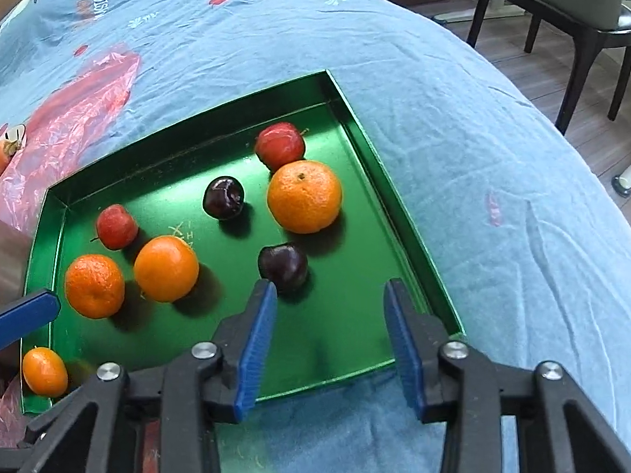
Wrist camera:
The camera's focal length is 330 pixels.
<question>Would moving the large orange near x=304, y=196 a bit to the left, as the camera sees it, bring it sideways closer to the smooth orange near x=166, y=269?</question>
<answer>yes</answer>
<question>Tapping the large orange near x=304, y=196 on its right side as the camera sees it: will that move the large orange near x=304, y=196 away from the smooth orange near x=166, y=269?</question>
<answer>no</answer>
